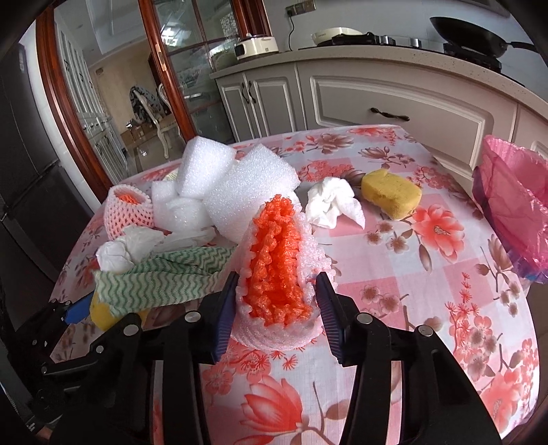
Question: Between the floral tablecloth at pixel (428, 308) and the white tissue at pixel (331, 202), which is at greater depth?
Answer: the white tissue

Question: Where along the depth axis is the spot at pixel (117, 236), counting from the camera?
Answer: roughly 22.2 centimetres

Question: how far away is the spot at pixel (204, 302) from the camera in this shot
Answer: roughly 8.9 centimetres

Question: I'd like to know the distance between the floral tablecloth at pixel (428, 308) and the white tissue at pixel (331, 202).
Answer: roughly 14.6 centimetres

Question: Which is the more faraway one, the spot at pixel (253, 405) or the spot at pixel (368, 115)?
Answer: the spot at pixel (368, 115)

